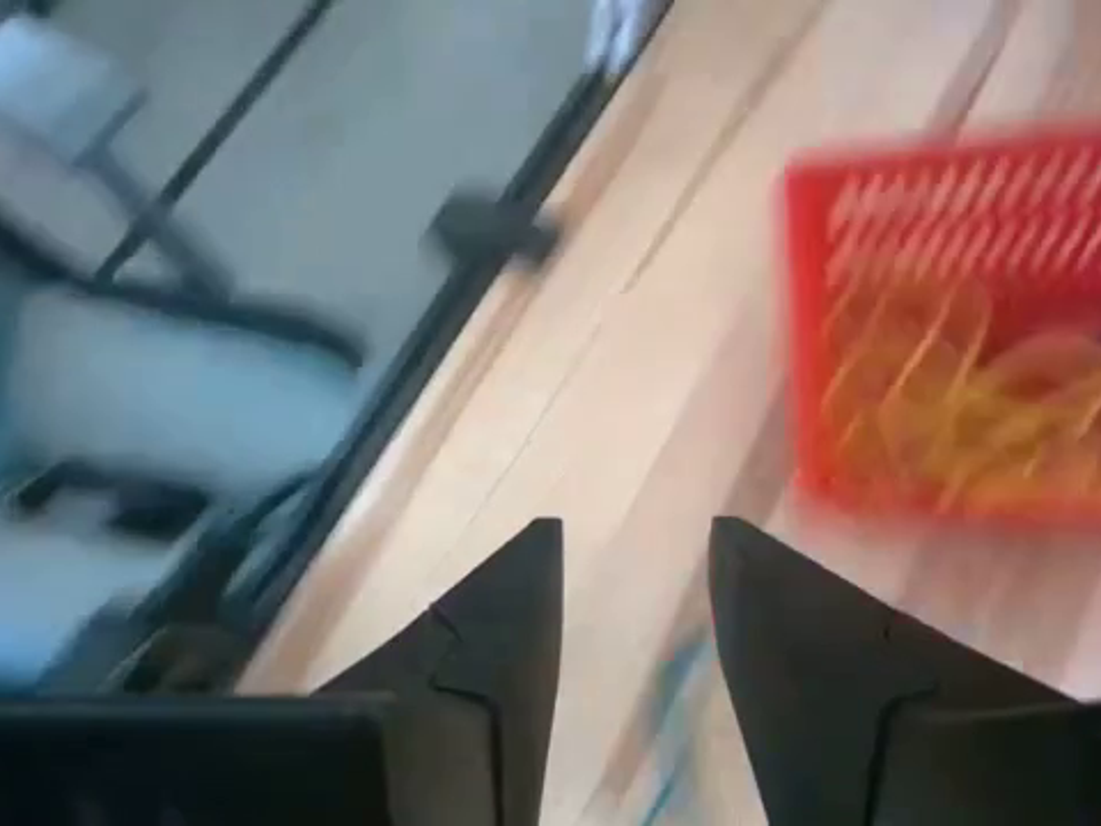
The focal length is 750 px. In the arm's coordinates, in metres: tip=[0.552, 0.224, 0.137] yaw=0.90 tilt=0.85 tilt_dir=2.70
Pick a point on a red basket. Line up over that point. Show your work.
Red basket: at (1081, 216)
Where the gripper would land: (718, 672)
Gap right in the image ~ 0.125 m
Gap up in the image ~ 0.126 m
Image right, in the arm's axes = (cos(yaw), sin(yaw)) = (cos(0.90), sin(0.90)) = (0.622, 0.783)
Image up, in the arm's axes = (-sin(yaw), cos(yaw)) = (-0.783, 0.622)
Move = gap right * image right + gap up * image up = 0.125 * (0.622, 0.783) + 0.126 * (-0.783, 0.622) = (-0.021, 0.176) m
Goal = tip + move = (0.552, 0.224) + (-0.021, 0.176) = (0.531, 0.400) m
Length of the move = sqrt((-0.021)**2 + 0.176**2) = 0.177 m
Lined up before the move (within 0.02 m)? 0.177 >= 0.02, so no
